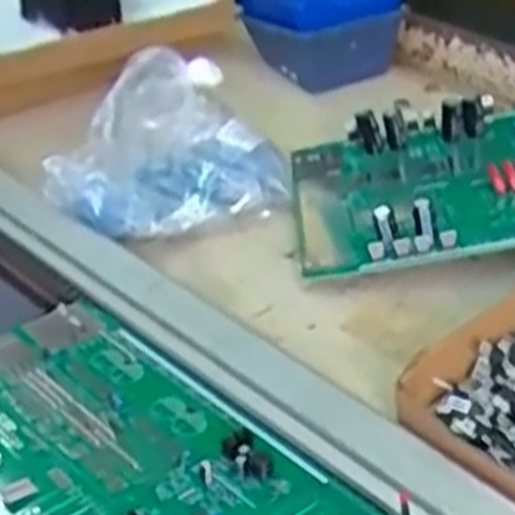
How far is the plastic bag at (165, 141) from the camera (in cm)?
69.5
